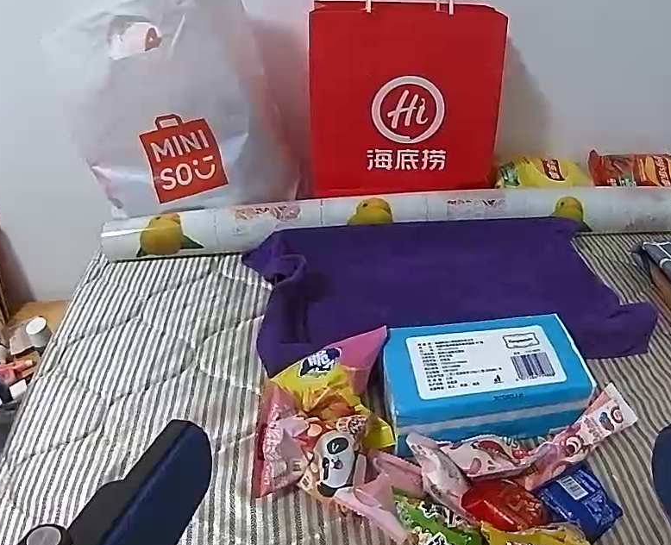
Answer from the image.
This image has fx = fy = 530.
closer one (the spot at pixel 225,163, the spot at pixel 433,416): spot at pixel 433,416
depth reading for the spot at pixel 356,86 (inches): 22.5
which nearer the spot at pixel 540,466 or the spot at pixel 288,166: spot at pixel 540,466
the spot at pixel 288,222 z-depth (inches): 23.7
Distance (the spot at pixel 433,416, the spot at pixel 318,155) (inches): 14.5
